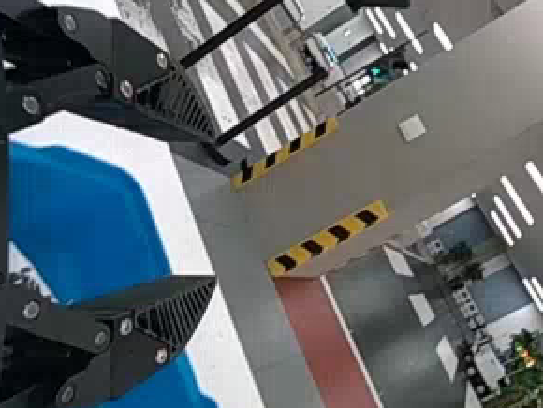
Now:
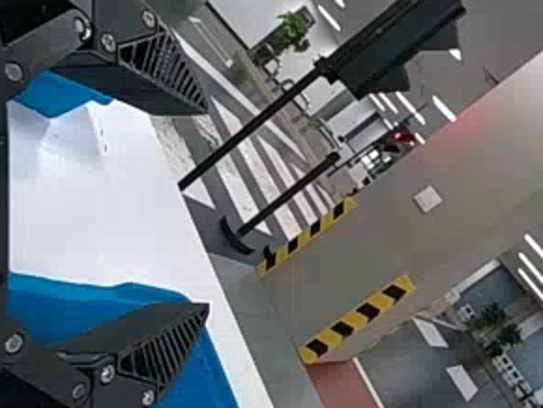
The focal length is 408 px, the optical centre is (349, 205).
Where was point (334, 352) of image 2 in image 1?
[302, 268]
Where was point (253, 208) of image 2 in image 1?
[233, 119]
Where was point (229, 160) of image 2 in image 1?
[211, 64]
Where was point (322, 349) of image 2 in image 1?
[291, 263]
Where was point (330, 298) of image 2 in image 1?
[303, 216]
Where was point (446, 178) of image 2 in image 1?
[433, 109]
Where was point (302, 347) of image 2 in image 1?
[271, 260]
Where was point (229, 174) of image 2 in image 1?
[210, 80]
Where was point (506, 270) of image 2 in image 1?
[479, 211]
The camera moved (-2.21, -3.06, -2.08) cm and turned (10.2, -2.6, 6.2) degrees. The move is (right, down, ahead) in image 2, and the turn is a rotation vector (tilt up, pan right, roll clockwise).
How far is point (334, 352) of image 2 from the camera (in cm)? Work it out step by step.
Match in image 1: (302, 268)
Lens distortion: small
With the camera's turn undone = (302, 268) rotated by (-10.2, 2.6, -6.2) degrees = (330, 349)
Shift in x = 330 - 334 = -4 px, too small to triangulate
Depth ~ 258.5 cm
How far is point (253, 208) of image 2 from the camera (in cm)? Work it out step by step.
Match in image 1: (233, 119)
Lens distortion: small
With the camera's turn undone = (233, 119) rotated by (-10.2, 2.6, -6.2) degrees = (250, 205)
Shift in x = 250 - 253 = -3 px, too small to triangulate
Depth ~ 354.9 cm
